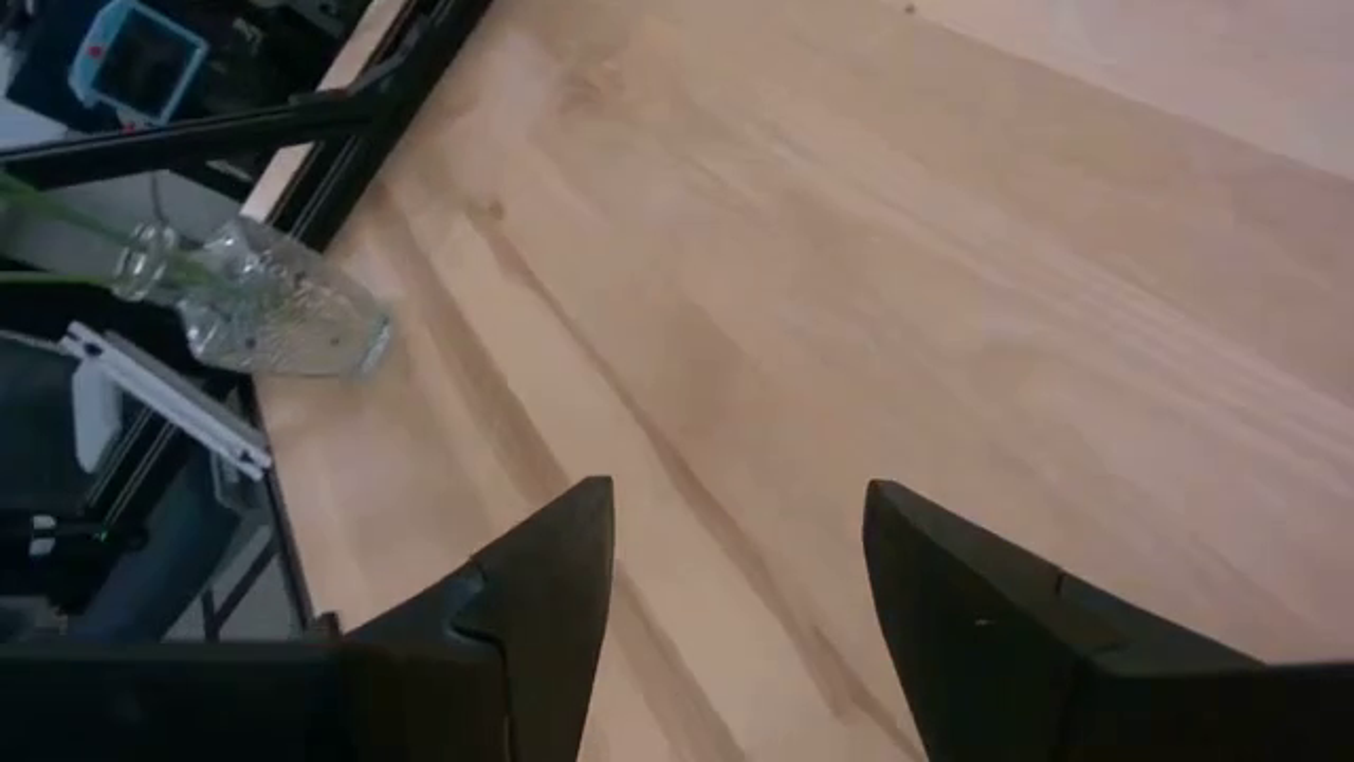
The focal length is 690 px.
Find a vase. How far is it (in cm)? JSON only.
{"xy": [280, 316], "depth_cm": 36.8}
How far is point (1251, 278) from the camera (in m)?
0.182
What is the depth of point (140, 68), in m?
1.960
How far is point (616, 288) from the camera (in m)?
0.319
